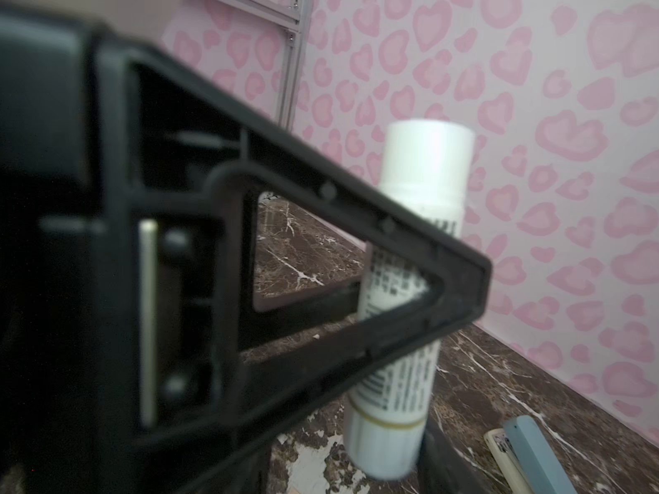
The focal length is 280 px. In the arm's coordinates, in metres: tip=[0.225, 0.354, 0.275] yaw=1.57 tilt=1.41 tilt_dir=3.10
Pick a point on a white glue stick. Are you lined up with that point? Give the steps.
White glue stick: at (426, 170)
Going straight down, the gripper lands at: (338, 409)
Gap right in the picture ≈ 0.002 m
Gap up in the picture ≈ 0.018 m
Picture right, in the arm's axes = (cos(yaw), sin(yaw)) = (cos(1.57), sin(1.57)) = (0.001, 1.000)
Picture up, in the arm's axes = (-sin(yaw), cos(yaw)) = (-1.000, 0.001)
Move = gap right × picture right + gap up × picture up = 0.002 × (0.001, 1.000) + 0.018 × (-1.000, 0.001) = (-0.018, 0.002) m
Target = tip + move = (0.225, 0.354) + (-0.018, 0.002) = (0.207, 0.356) m
Length of the move = √((-0.018)² + 0.002²) = 0.018 m
Lined up (within 0.02 m)? 0.018 < 0.02, so yes
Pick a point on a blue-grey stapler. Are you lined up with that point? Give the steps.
Blue-grey stapler: at (526, 457)
Going straight down, the gripper lands at: (338, 409)
Gap right in the picture ≈ 0.304 m
Gap up in the picture ≈ 0.087 m (measured in the arm's xy plane; from this camera angle, the point appears below the landing spot)
Picture right, in the arm's axes = (cos(yaw), sin(yaw)) = (cos(1.57), sin(1.57)) = (0.001, 1.000)
Picture up, in the arm's axes = (-sin(yaw), cos(yaw)) = (-1.000, 0.001)
Move = gap right × picture right + gap up × picture up = 0.304 × (0.001, 1.000) + 0.087 × (-1.000, 0.001) = (-0.087, 0.304) m
Target = tip + move = (0.225, 0.354) + (-0.087, 0.304) = (0.138, 0.658) m
Length of the move = √((-0.087)² + 0.304²) = 0.316 m
Lined up (within 0.02 m)? 0.316 ≥ 0.02, so no
